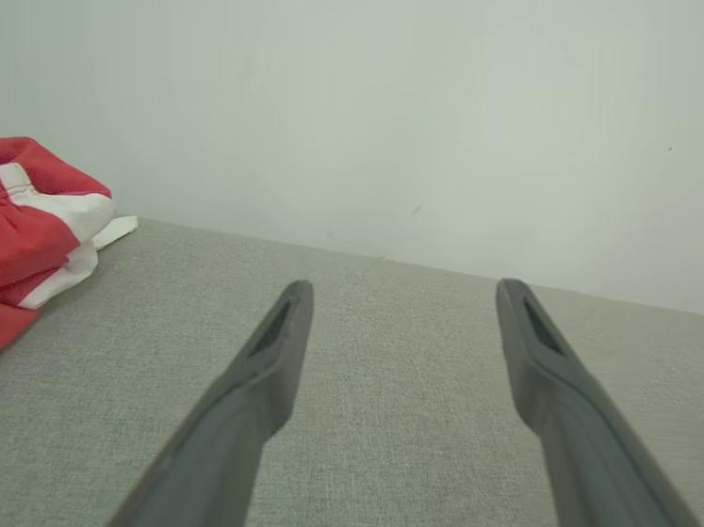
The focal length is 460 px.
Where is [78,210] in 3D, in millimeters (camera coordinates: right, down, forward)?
(-149, -30, 270)

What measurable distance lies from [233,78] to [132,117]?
0.134 metres

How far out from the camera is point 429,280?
44.6 cm

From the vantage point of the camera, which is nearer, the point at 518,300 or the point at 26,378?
the point at 518,300

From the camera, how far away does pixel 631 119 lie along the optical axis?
0.644m

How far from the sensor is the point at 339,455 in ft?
0.772

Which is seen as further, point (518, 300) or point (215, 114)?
point (215, 114)

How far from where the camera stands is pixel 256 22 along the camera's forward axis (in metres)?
0.557

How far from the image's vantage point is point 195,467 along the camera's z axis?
66 millimetres

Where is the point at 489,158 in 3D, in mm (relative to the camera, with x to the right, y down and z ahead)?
(200, -152, 655)

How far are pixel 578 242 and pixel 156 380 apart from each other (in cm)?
67.7

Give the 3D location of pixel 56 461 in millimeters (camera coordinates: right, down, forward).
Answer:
(-122, 83, 206)

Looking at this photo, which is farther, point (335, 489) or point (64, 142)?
point (64, 142)

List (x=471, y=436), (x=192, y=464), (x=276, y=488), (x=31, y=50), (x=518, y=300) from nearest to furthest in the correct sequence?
(x=192, y=464), (x=518, y=300), (x=276, y=488), (x=471, y=436), (x=31, y=50)

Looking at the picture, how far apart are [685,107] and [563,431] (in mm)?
785

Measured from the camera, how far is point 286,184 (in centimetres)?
64.9

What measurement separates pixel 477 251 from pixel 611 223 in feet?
0.749

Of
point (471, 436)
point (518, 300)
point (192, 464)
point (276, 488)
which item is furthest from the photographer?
point (471, 436)

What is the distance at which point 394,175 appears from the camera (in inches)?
25.82

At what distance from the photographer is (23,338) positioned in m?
0.261

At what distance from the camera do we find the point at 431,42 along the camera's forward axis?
1.902 ft

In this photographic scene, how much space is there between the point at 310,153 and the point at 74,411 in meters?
0.465

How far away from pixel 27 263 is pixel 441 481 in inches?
9.33
